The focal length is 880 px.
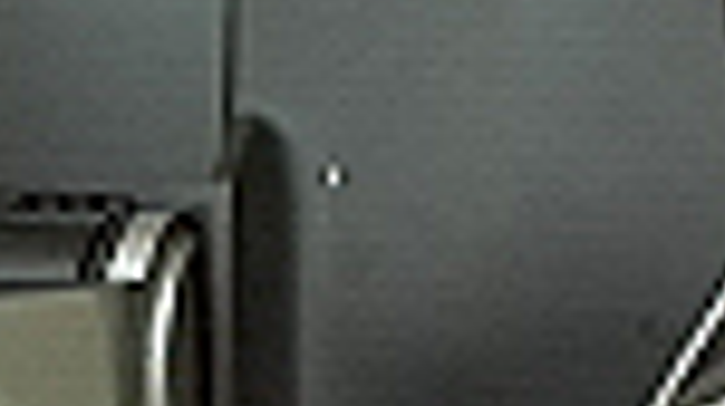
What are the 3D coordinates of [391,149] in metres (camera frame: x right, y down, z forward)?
(0.013, -0.025, 0.413)

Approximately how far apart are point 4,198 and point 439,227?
0.777 ft

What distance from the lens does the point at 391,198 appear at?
0.410 meters

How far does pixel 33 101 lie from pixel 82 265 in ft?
0.586

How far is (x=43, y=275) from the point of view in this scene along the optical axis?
0.330 m

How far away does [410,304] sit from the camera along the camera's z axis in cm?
40.4

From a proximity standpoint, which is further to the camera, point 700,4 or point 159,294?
point 700,4

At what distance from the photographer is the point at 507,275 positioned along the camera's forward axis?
404 mm

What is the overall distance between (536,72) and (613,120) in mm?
39

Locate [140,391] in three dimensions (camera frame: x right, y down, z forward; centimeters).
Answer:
(-8.4, 7.2, 33.0)

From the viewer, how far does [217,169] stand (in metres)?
0.439

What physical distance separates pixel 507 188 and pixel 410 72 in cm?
6.9

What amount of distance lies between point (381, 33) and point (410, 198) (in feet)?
0.263

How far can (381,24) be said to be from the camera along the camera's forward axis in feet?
1.381

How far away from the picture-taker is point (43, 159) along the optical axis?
467 millimetres

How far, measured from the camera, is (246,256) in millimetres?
406

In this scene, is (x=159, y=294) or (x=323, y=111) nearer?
(x=159, y=294)

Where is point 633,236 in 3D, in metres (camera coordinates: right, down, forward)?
(0.114, 0.013, 0.404)

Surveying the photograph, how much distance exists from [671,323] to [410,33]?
0.550 feet

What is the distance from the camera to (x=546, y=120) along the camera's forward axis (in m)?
0.413
